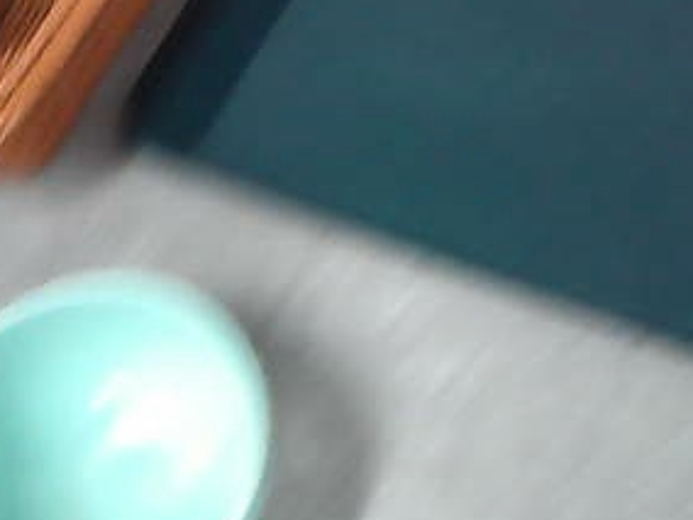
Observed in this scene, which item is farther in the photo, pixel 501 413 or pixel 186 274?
pixel 186 274

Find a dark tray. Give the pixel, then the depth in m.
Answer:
[542, 96], 0.422 m

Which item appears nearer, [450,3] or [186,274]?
[186,274]

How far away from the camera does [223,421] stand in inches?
15.11

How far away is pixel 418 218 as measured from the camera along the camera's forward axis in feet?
1.335

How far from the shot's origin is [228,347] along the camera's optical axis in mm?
347

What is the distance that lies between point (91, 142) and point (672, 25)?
0.750 feet

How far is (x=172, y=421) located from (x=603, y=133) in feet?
0.606

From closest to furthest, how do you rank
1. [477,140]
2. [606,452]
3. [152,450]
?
[606,452]
[152,450]
[477,140]

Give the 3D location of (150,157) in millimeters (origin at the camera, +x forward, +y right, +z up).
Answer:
(451, -80, 42)

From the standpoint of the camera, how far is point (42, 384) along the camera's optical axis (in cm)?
37.9

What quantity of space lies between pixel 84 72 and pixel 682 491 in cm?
27.6

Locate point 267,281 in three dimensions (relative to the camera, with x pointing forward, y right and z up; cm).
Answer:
(41.1, -3.0, -0.8)

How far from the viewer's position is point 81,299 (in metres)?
0.365

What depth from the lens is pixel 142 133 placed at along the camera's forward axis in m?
0.453

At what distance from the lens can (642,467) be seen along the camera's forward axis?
35.2 cm

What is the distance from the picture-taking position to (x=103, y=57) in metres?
0.462

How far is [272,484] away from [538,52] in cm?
19.1
